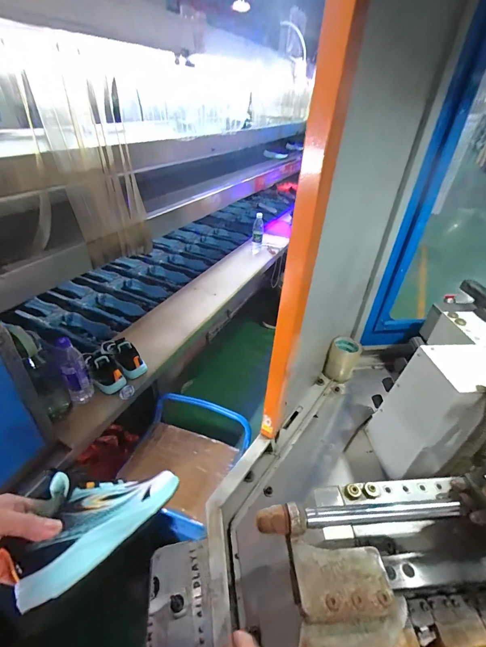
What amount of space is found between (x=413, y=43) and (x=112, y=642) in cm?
177.2

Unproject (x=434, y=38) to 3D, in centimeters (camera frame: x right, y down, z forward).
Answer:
(35.5, -52.8, 57.8)

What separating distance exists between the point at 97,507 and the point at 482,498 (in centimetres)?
50.4

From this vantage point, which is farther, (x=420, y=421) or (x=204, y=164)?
(x=204, y=164)

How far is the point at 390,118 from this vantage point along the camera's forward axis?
660 millimetres

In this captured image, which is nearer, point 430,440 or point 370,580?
point 370,580

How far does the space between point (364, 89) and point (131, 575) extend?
154.8 centimetres

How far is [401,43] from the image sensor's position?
0.55m

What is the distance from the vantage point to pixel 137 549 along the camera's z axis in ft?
3.71

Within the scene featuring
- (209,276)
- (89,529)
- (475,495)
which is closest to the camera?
(89,529)

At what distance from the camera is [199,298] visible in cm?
144.5

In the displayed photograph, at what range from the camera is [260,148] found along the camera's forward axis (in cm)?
228.5

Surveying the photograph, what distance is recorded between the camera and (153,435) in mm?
1118

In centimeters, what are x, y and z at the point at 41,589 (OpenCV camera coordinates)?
(-20.1, 26.5, 31.2)

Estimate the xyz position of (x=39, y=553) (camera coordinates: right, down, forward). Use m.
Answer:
(-0.215, 0.243, 0.329)

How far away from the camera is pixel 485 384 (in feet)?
1.88

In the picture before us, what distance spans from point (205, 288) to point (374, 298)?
2.875 ft

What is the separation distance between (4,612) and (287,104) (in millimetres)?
2700

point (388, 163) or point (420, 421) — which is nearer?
point (420, 421)

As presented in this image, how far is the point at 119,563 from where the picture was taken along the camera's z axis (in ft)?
3.62

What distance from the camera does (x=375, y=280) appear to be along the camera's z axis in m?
0.91

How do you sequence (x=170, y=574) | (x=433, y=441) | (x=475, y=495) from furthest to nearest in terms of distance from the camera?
(x=433, y=441)
(x=170, y=574)
(x=475, y=495)

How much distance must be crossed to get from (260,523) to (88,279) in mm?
1605
